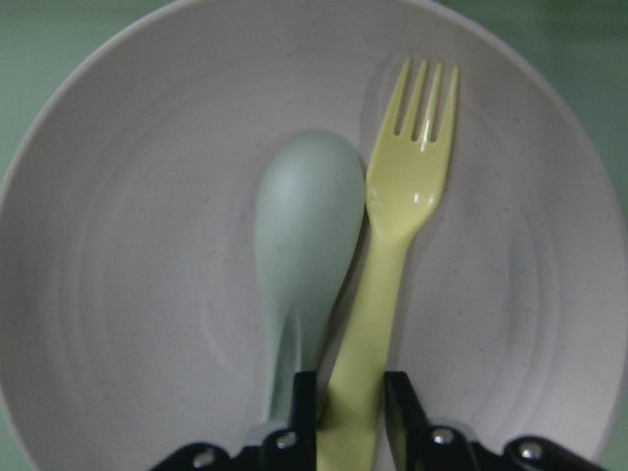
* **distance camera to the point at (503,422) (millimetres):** 154
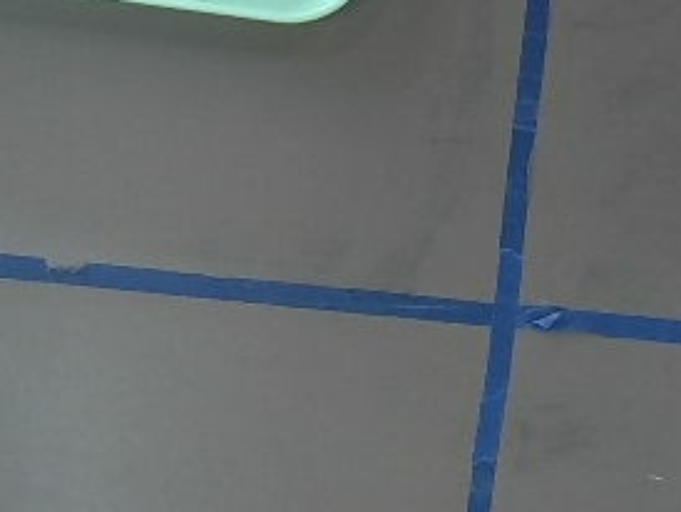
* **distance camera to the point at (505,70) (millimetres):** 474
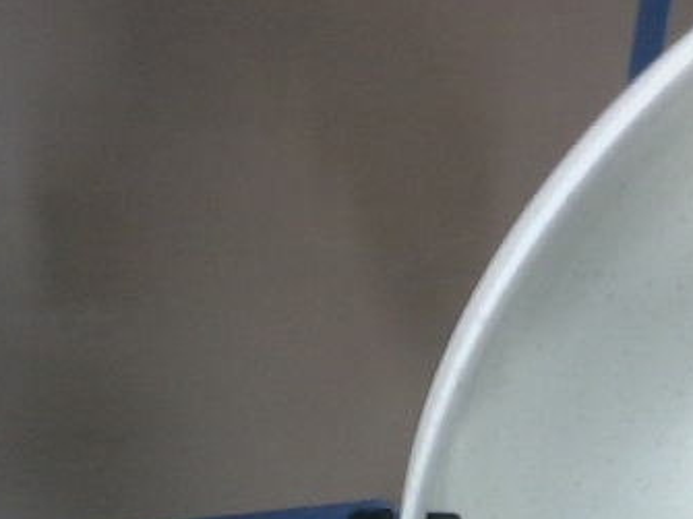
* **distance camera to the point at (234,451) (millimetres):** 256
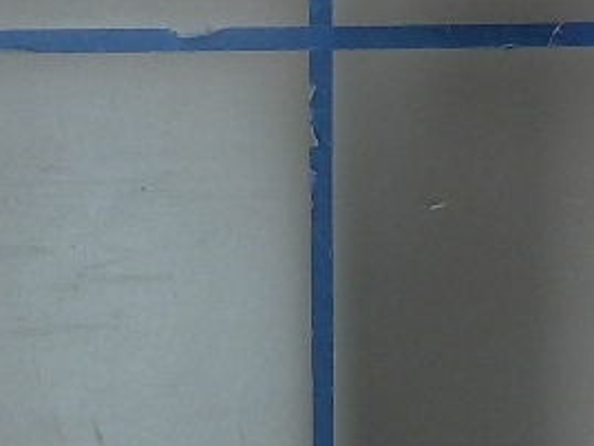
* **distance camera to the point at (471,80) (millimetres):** 438
